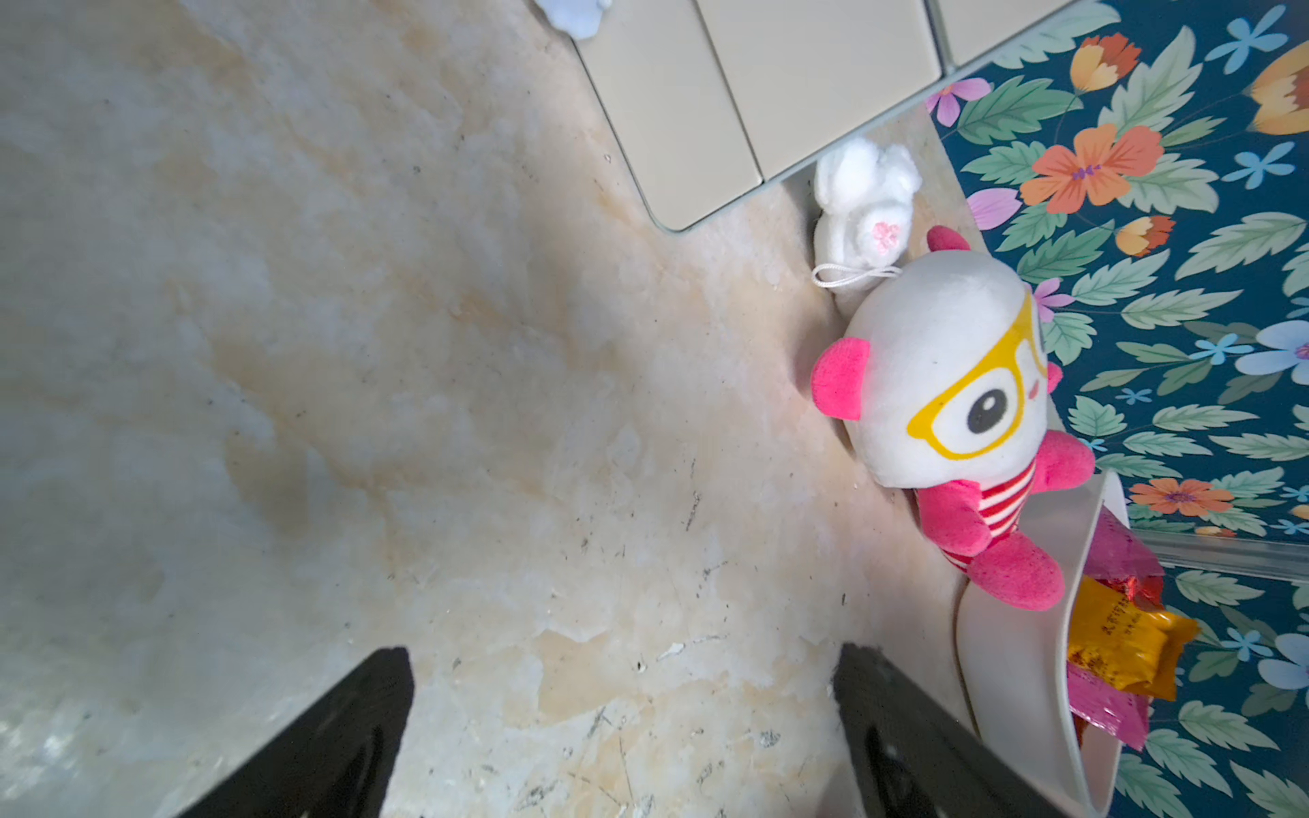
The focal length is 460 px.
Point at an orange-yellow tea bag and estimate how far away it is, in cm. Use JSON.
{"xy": [1125, 643], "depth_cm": 28.7}
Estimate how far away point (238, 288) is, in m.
0.12
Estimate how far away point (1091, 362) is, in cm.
51.8
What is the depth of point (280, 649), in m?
0.12
